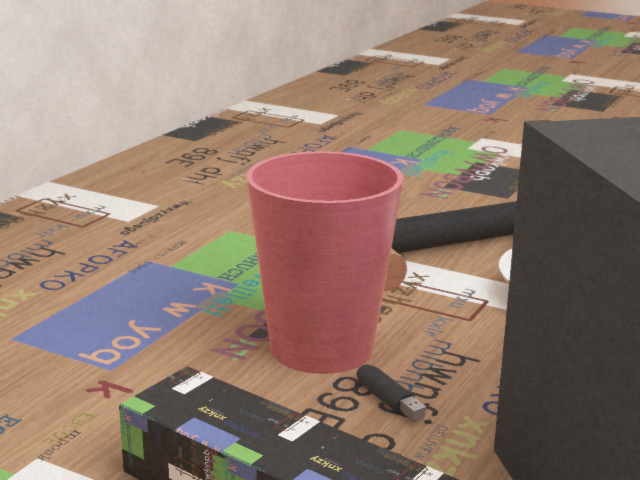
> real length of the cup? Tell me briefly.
12.9 centimeters or so.
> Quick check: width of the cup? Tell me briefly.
Close to 7.2 centimeters.
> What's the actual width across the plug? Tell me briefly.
Somewhere near 1.3 centimeters.
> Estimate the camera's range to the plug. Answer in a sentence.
That's 54.7 centimeters.
